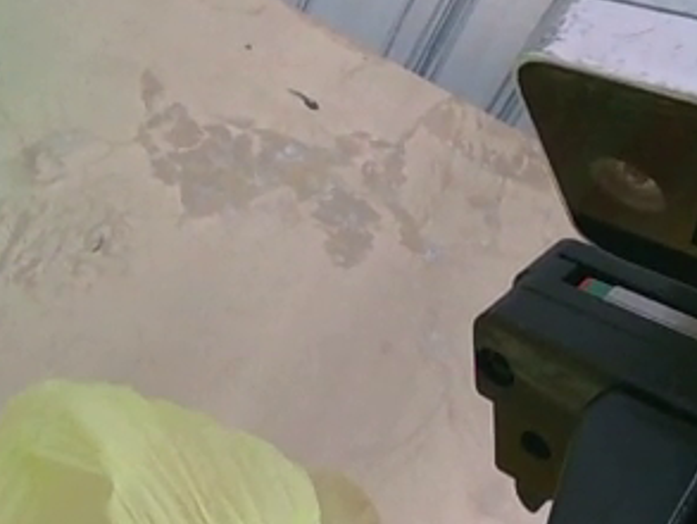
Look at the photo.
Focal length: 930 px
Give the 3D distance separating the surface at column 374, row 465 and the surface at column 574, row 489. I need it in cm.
Close to 31.5 cm.
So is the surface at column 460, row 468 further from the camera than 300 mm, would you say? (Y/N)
Y
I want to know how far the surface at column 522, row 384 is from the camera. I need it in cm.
Roughly 15.1 cm.
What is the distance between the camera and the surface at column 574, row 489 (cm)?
Roughly 12.5 cm.
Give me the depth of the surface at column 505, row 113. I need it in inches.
The depth is 29.4 in.
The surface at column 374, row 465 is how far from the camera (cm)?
Its depth is about 43.3 cm.
